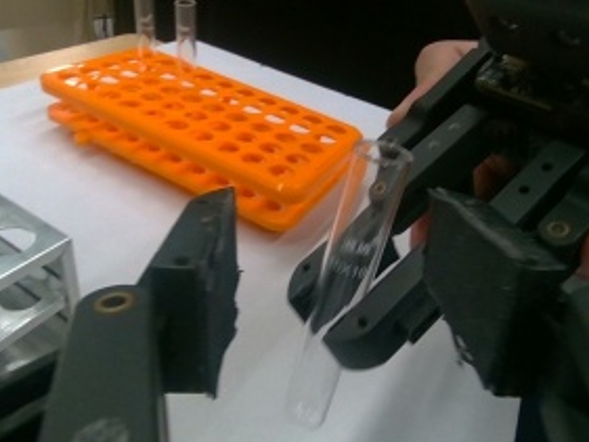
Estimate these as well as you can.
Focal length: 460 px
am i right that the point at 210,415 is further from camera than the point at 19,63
no
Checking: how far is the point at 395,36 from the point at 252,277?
Just about 93.1cm.
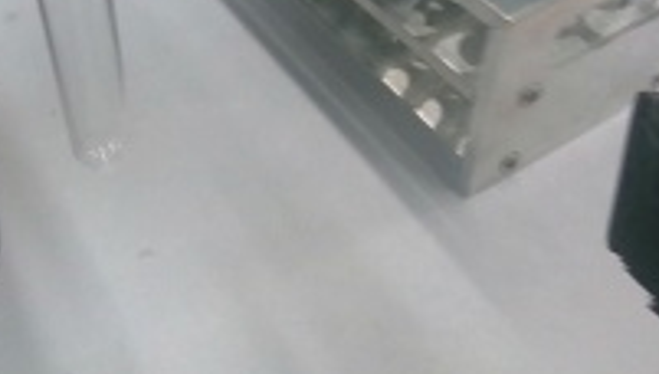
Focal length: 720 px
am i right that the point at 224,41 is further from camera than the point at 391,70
yes
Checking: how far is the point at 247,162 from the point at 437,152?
Just about 6.5cm.
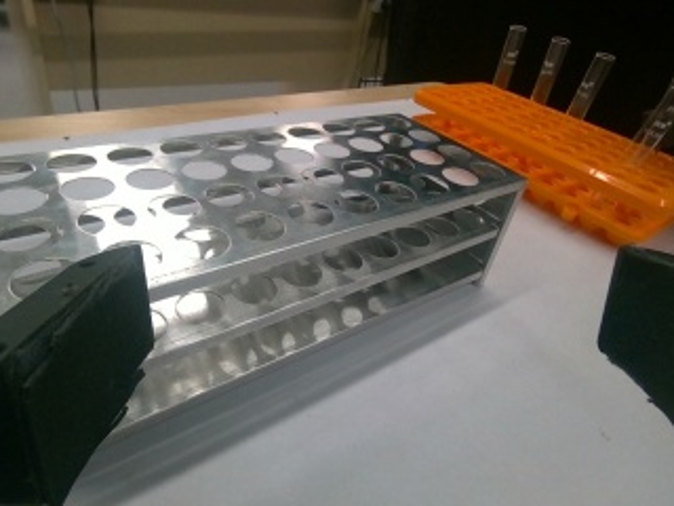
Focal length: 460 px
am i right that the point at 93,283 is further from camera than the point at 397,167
no
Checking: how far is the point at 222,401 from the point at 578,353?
Just about 19.1cm.
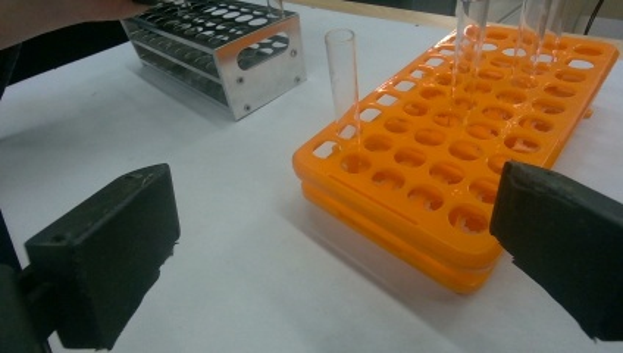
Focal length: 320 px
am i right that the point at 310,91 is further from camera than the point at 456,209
yes
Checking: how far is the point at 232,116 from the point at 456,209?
Just about 23.6cm.
